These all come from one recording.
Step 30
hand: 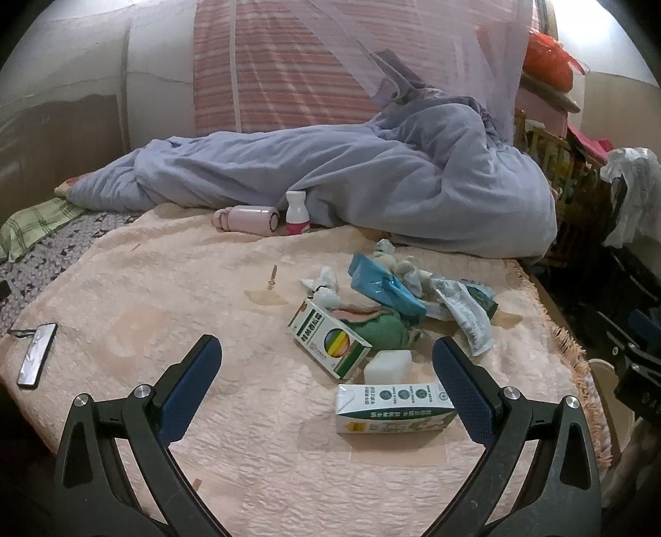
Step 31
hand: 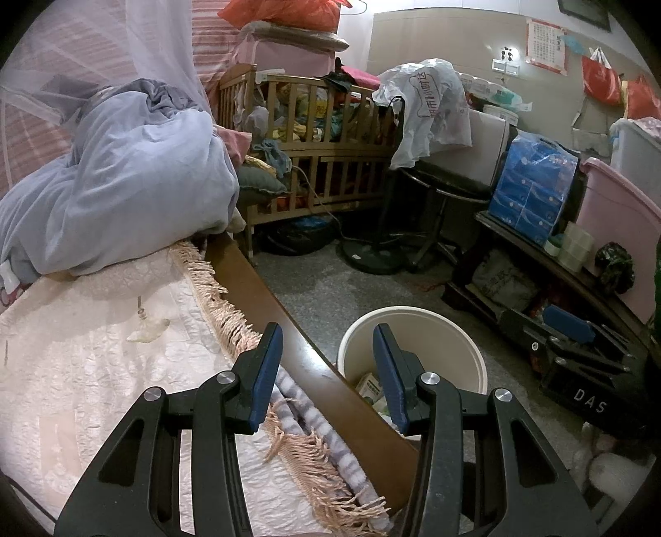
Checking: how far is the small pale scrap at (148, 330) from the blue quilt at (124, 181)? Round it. The actual distance between the small pale scrap at (148, 330) and the blue quilt at (124, 181) is close to 21cm.
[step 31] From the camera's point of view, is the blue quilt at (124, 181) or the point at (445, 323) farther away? Of the point at (445, 323) and the blue quilt at (124, 181), the more distant from the viewpoint is the point at (445, 323).
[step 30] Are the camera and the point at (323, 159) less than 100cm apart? Yes
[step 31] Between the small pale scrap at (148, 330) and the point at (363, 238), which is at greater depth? Checking the small pale scrap at (148, 330) against the point at (363, 238), the farther from the camera turns out to be the point at (363, 238).
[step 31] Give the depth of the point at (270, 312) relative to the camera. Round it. The camera's distance to the point at (270, 312) comes out to 32cm.
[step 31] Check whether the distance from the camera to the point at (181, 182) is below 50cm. Yes
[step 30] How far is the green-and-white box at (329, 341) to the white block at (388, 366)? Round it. The distance from the green-and-white box at (329, 341) to the white block at (388, 366) is 8cm.
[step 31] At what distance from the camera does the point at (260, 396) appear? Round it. The photo places the point at (260, 396) at a depth of 8cm.
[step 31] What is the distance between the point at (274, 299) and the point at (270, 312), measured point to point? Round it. Going straight from the point at (274, 299) to the point at (270, 312) covers 3cm.
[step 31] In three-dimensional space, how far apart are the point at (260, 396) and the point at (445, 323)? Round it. The 3D distance between the point at (260, 396) and the point at (445, 323) comes to 45cm.
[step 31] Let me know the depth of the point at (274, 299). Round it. The depth at the point at (274, 299) is 34cm.
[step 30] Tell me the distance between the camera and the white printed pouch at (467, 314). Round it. The white printed pouch at (467, 314) is at a depth of 29cm.
